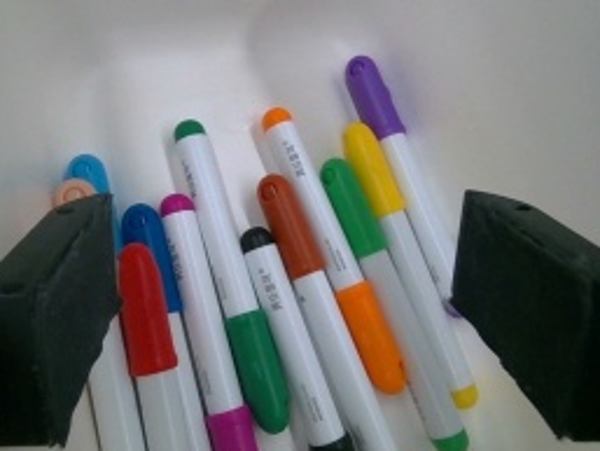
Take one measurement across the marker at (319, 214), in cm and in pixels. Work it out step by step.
True span ≈ 13.3 cm
Edge pixels: (273, 108), (396, 391)
Span in pixels = sqrt((396 - 273)^2 + (391 - 108)^2) = 309 px
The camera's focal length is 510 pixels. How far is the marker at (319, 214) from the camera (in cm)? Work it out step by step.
Distance from the camera = focal length * true span / span in pixels = 510 * 13.3 / 309 = 22.0 cm
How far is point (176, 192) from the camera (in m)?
0.228
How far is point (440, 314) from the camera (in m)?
0.218
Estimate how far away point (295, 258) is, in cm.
21.2
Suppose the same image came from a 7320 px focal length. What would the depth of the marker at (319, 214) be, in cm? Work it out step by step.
Distance from the camera = focal length * true span / span in pixels = 7320 * 13.3 / 309 = 315.1 cm
